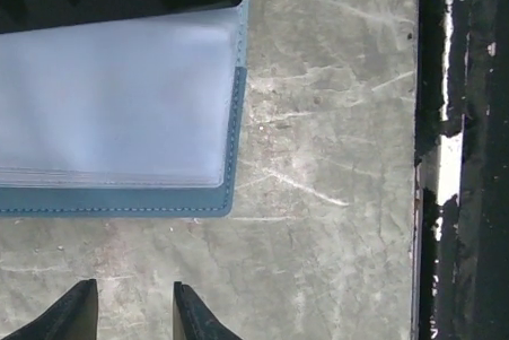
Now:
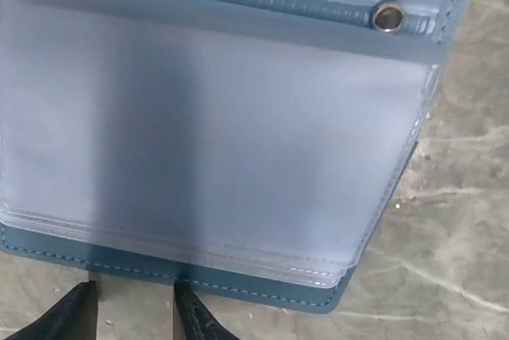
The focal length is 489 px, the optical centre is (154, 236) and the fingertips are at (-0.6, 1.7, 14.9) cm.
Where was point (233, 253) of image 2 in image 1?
[146, 179]
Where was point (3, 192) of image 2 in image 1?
out of view
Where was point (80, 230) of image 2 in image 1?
[33, 178]
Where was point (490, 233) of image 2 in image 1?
[322, 144]
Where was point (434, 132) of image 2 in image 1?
[275, 73]
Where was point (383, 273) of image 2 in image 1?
[260, 182]
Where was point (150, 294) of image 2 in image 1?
[93, 218]
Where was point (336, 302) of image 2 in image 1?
[230, 206]
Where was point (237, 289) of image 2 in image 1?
[158, 208]
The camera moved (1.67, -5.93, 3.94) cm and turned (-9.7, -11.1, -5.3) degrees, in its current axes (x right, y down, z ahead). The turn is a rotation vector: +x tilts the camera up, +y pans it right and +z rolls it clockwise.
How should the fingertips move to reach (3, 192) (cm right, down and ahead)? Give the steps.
In image 1: out of view, so can't triangulate
Depth by eye ≈ 13.3 cm
Right of the camera = (x − centre x) × depth / focal length = (3 − 154) × 13.3 / 489 = -4.1 cm
Down from the camera = (y − centre y) × depth / focal length = (192 − 236) × 13.3 / 489 = -1.2 cm
Offset = (right, down, depth) − fingertips = (-4.1, -1.2, 13.3) − (-0.6, 1.7, 14.9) = (-3.5, -2.9, -1.6) cm
Is that point where the fingertips would close? no
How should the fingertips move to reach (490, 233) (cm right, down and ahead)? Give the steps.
In image 1: (322, 144)
Lens distortion: small
With the camera's turn undone = (322, 144) rotated by (9.7, 11.1, 5.3) degrees = (462, 64)
Parallax in y = 64 − 233 = -169 px
Pixels from centre = 64 − 236 = -172 px
Depth = (focal length × move down − pixels from centre × move ahead) / parallax = (489 × (-5.93) − (-172) × 3.94) / (-169) = (-2899.77 − (-677.68)) / (-169) = -2222.09 / (-169) = 13.1 cm
Right of the camera = (x − centre x) × depth / focal length = (490 − 154) × 13.1 / 489 = 9.0 cm
Down from the camera = (y − centre y) × depth / focal length = (233 − 236) × 13.1 / 489 = -0.1 cm
Offset = (right, down, depth) − fingertips = (9.0, -0.1, 13.1) − (-0.6, 1.7, 14.9) = (9.6, -1.8, -1.8) cm
Is that point where the fingertips would close? no
